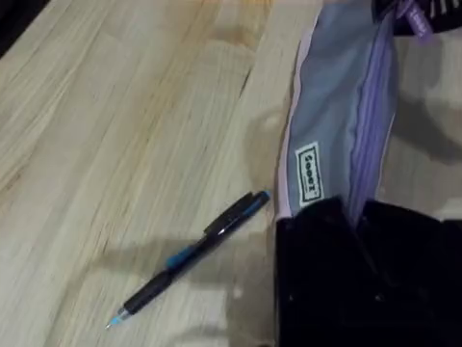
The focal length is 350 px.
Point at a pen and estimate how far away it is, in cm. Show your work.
Position in the image: (243, 208)
Edge pixels: (106, 326), (264, 191)
Size in the image = sqrt((264 - 106)**2 + (326 - 191)**2) = 208 px
True size ~ 14.6 cm
Depth = focal length * true size / size in the image = 350 * 14.6 / 208 = 24.6 cm
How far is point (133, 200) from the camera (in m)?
0.269
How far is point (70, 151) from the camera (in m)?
0.276
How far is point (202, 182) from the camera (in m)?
0.278
